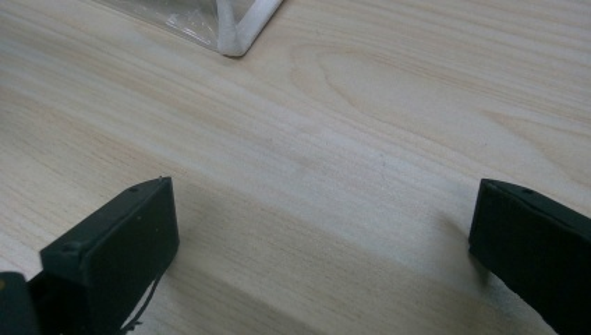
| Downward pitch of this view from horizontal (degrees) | 64° |
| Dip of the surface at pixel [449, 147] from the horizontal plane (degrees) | 0° |
